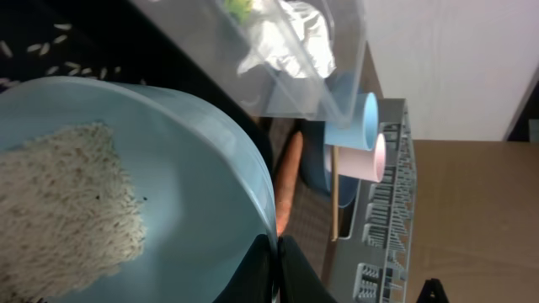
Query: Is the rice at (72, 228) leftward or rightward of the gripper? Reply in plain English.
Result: Going by the photo, left.
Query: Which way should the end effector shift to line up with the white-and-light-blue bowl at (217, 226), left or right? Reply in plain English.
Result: The answer is left.
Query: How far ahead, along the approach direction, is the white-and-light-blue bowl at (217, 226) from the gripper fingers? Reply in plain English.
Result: 38 mm.
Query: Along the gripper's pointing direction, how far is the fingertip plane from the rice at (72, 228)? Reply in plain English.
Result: Estimated 29 mm.
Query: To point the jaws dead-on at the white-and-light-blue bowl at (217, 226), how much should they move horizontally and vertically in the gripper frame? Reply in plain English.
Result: Move the gripper 27 mm left and 24 mm down.
